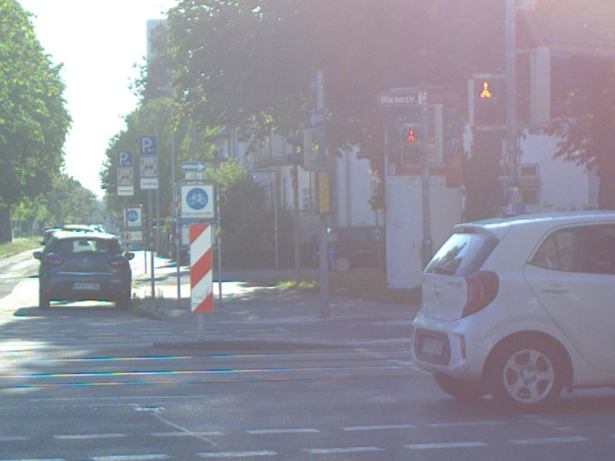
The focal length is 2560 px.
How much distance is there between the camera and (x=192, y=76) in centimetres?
6128

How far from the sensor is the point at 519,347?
18.9 m

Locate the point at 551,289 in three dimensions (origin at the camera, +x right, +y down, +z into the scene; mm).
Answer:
(1801, 436, 19010)

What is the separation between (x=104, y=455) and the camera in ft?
53.7

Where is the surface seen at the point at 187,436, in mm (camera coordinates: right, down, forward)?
(-824, 1412, 17619)

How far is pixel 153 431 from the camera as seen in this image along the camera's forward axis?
17.9 m

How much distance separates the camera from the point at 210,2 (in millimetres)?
59872

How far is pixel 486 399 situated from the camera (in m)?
18.9

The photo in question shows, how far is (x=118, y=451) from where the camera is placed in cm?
1669

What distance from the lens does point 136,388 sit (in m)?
21.6

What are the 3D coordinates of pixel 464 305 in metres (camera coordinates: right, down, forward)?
(1.15, 0.55, 18.86)

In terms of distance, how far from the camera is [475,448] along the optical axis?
16.7m
